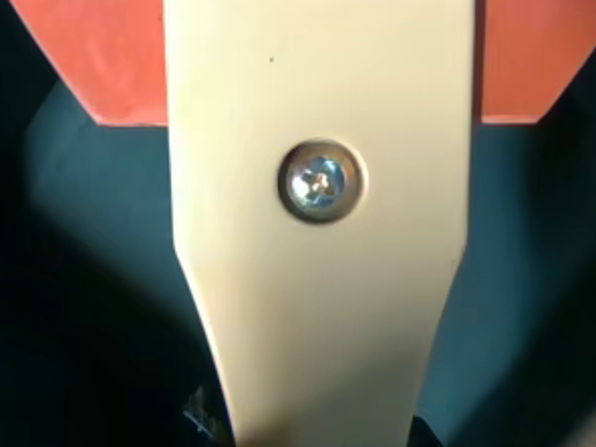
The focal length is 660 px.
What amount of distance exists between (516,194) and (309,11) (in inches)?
6.75

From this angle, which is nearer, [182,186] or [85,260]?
[182,186]

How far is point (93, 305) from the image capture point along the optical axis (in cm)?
24.5

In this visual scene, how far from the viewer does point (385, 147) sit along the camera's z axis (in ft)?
0.23

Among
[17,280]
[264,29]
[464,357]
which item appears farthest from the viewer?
[17,280]

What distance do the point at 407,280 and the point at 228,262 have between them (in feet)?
0.07

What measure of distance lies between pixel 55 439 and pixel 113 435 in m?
0.03

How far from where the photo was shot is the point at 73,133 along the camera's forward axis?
0.24 m

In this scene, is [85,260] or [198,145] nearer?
[198,145]

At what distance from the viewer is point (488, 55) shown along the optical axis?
0.07 metres

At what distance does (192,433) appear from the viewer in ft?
0.79

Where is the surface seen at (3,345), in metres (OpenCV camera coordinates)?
(-0.098, 0.041, 0.219)

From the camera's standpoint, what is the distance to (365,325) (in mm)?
73

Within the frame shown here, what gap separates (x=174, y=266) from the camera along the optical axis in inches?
9.43

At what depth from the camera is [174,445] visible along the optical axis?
23.4cm

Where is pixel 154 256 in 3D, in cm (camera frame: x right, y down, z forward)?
(-5.2, 1.2, 24.0)

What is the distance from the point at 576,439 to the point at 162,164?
0.529 feet

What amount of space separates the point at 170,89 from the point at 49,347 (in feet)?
0.64

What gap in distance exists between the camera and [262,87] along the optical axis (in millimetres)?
67

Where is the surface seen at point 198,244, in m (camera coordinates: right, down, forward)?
(-0.011, 0.002, 0.071)

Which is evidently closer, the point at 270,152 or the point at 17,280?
the point at 270,152

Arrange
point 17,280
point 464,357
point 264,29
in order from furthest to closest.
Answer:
1. point 17,280
2. point 464,357
3. point 264,29

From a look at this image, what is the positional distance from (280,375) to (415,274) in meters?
0.02
